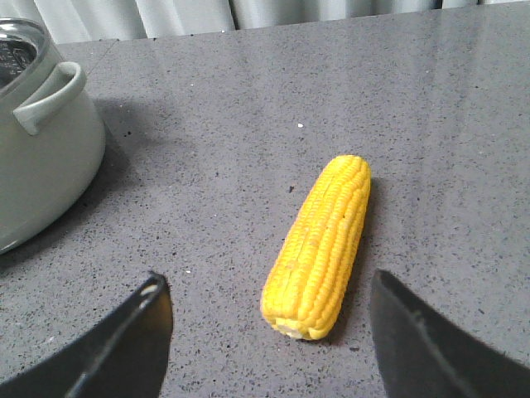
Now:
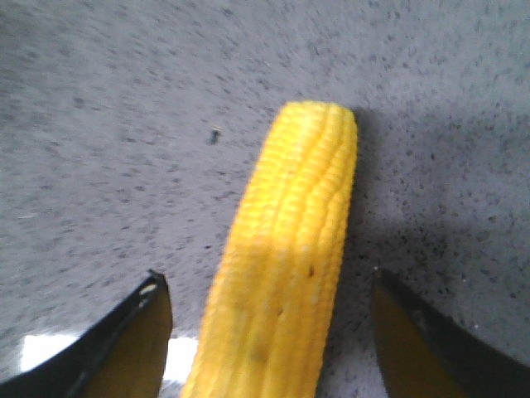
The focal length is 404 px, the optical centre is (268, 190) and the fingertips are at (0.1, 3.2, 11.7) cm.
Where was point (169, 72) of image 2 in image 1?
[268, 162]
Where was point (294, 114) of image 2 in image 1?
[336, 159]
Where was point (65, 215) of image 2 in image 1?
[202, 223]
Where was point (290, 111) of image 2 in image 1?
[334, 159]
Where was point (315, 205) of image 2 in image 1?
[347, 189]
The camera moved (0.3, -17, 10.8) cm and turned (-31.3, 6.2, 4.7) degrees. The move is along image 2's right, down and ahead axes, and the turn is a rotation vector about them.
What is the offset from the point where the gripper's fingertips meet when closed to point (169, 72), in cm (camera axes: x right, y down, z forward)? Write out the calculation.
In image 1: (268, 162)
Lens distortion: small
With the camera's turn undone = (268, 162) rotated by (31.3, -6.2, -4.7) degrees = (204, -95)
Shift in y = -95 - 72 = -167 px
Pixels from centre = -95 - 190 = -285 px
Depth = (focal length · move down - pixels from centre · move ahead) / shift = (404 · (-17) - (-285) · 10.8) / (-167) = (-6868 - (-3078)) / (-167) = -3790 / (-167) = 22.7 cm
Right of the camera = (x - centre x) · depth / focal length = (169 - 268) · 22.7 / 404 = -5.6 cm
Down from the camera = (y - centre y) · depth / focal length = (72 - 190) · 22.7 / 404 = -6.6 cm
Offset = (right, down, depth) - fingertips = (-5.6, -6.6, 22.7) - (0.1, 3.2, 11.7) = (-5.7, -9.8, 11.0) cm
Would closing now pinch that exact spot? no
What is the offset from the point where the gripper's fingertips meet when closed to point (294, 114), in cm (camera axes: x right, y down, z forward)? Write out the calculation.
In image 1: (336, 159)
Lens distortion: small
With the camera's turn undone = (336, 159) rotated by (31.3, -6.2, -4.7) degrees = (287, -103)
Shift in y = -103 - 114 = -217 px
Pixels from centre = -103 - 190 = -293 px
Depth = (focal length · move down - pixels from centre · move ahead) / shift = (404 · (-17) - (-293) · 10.8) / (-217) = (-6868 - (-3164.4)) / (-217) = -3703.6 / (-217) = 17.1 cm
Right of the camera = (x - centre x) · depth / focal length = (294 - 268) · 17.1 / 404 = 1.1 cm
Down from the camera = (y - centre y) · depth / focal length = (114 - 190) · 17.1 / 404 = -3.2 cm
Offset = (right, down, depth) - fingertips = (1.1, -3.2, 17.1) - (0.1, 3.2, 11.7) = (1.0, -6.4, 5.4) cm
Would closing now pinch that exact spot? no
